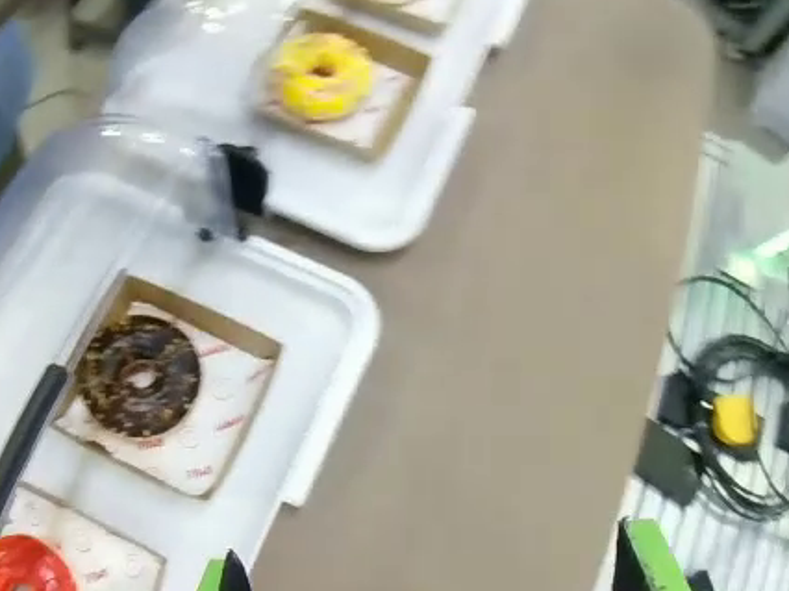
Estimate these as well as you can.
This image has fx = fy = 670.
farther object (the chocolate donut at column 139, row 365 | the box at column 365, row 134) ... the box
the chocolate donut at column 139, row 365 measured width ... 9.1cm
